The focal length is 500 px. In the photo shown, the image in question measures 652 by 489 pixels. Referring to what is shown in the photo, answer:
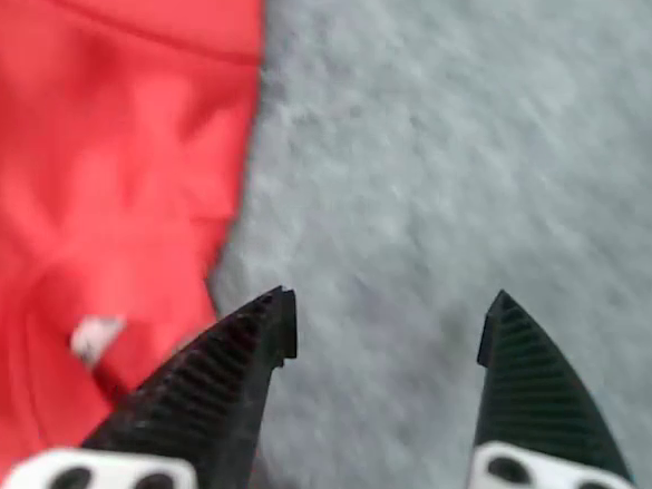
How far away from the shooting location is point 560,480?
72 mm

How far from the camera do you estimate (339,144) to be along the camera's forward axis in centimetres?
13.8

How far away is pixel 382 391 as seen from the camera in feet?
0.539

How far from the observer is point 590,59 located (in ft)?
0.448

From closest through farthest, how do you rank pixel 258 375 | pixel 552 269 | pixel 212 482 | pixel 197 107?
pixel 212 482 → pixel 258 375 → pixel 197 107 → pixel 552 269

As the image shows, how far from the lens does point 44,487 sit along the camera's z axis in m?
0.071

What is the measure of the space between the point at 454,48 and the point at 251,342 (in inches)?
3.64

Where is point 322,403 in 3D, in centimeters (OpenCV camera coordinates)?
(-0.1, 5.2, 16.6)

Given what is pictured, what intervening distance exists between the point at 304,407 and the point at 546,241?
0.093m

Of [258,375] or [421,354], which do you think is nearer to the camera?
[258,375]

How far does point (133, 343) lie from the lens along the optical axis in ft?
0.512

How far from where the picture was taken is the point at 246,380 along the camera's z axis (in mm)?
100

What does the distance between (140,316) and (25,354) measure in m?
0.035

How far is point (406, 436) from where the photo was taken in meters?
0.171

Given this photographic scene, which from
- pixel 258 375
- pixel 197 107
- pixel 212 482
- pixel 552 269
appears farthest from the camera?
pixel 552 269

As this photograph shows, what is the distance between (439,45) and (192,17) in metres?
0.064

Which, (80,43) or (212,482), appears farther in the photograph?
(80,43)

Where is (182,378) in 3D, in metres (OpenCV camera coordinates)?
(-0.028, 0.026, 0.098)

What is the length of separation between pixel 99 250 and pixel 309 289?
6.1cm

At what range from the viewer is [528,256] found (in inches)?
6.03

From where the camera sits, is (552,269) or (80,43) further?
(552,269)

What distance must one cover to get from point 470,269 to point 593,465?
0.079 metres

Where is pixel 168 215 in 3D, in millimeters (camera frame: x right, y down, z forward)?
(-44, -8, 141)
